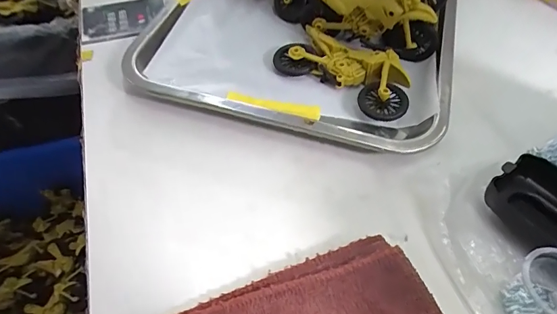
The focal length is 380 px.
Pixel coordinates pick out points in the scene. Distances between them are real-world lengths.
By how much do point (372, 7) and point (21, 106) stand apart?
559 mm

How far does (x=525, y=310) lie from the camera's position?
0.683 feet

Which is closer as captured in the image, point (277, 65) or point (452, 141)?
point (452, 141)

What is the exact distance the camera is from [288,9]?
38.0 cm

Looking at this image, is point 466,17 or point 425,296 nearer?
point 425,296

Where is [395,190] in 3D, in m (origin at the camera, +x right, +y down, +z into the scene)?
(0.081, 0.023, 0.263)

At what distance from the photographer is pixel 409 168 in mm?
266

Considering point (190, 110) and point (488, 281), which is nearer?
point (488, 281)

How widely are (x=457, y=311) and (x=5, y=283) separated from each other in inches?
26.76

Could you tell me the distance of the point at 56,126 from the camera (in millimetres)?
631

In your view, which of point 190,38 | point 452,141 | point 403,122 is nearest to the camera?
point 452,141

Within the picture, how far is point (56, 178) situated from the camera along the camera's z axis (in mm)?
702

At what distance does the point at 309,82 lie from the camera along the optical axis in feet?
1.07

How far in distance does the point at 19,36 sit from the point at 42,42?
0.03 m

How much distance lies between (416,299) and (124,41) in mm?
325

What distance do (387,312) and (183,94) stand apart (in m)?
0.20

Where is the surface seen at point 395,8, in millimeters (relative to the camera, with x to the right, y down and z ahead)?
(94, -120, 306)

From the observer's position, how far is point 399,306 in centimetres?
20.9

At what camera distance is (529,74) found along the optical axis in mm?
338

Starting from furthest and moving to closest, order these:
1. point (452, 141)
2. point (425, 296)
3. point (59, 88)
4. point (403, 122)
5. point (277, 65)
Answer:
point (59, 88)
point (277, 65)
point (403, 122)
point (452, 141)
point (425, 296)

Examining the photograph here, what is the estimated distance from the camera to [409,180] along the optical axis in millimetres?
262

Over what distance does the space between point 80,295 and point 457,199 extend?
604 mm

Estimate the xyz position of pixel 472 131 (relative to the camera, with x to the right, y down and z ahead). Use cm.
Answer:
(14.3, -1.9, 28.1)
